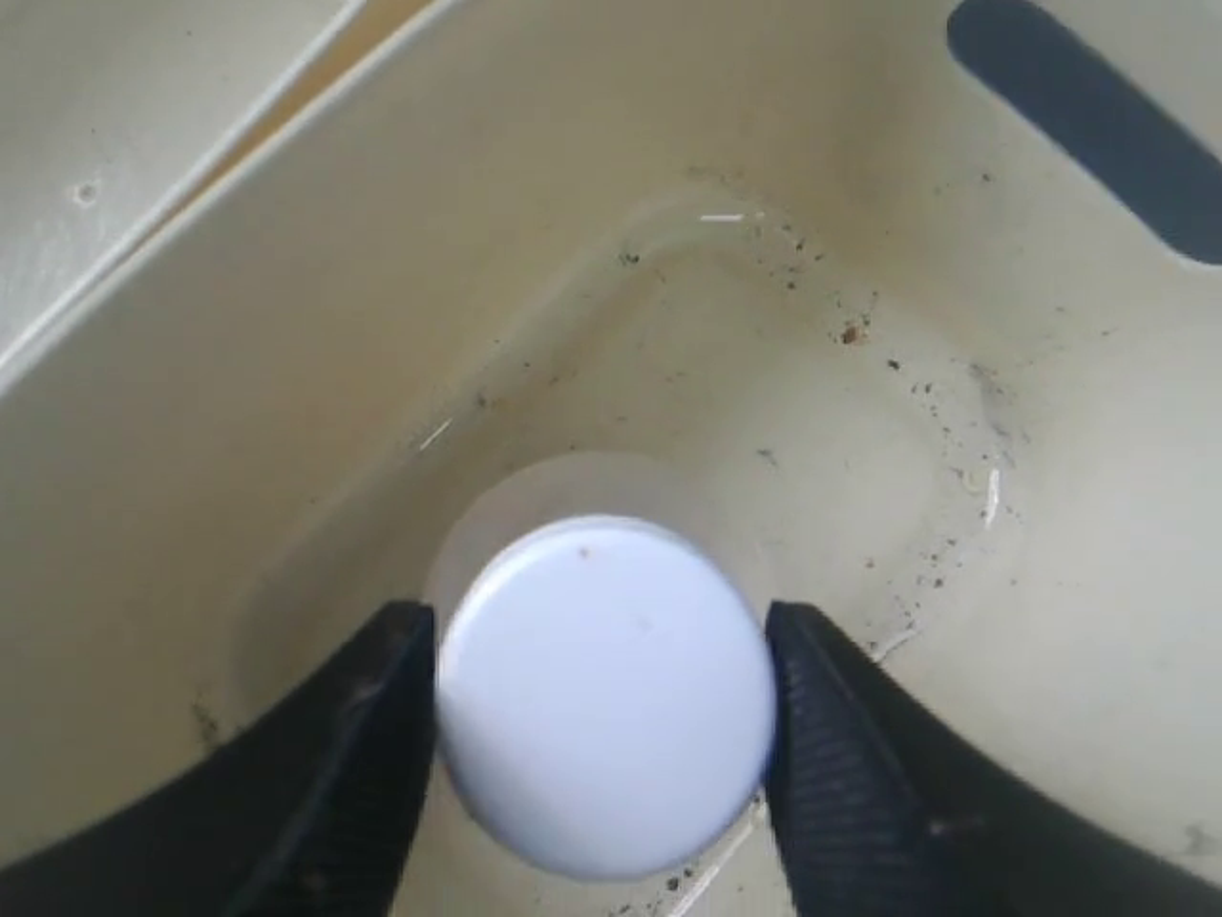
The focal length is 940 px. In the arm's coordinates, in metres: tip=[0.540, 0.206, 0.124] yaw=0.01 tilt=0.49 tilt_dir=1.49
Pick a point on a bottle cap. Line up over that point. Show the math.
Bottle cap: at (608, 690)
Where the gripper would land: (604, 670)
Gap right in the image ~ -0.001 m
Gap up in the image ~ 0.001 m
Image right, in the arm's axes = (cos(yaw), sin(yaw)) = (cos(0.01), sin(0.01)) = (1.000, 0.010)
Image up, in the arm's axes = (-sin(yaw), cos(yaw)) = (-0.010, 1.000)
Move = gap right * image right + gap up * image up = -0.001 * (1.000, 0.010) + 0.001 * (-0.010, 1.000) = (-0.001, 0.001) m
New position = tip + move = (0.540, 0.206) + (-0.001, 0.001) = (0.539, 0.207) m
Length of the move = sqrt((-0.001)**2 + 0.001**2) = 0.001 m
Lined up already (within 0.02 m)? 0.001 < 0.02, so yes
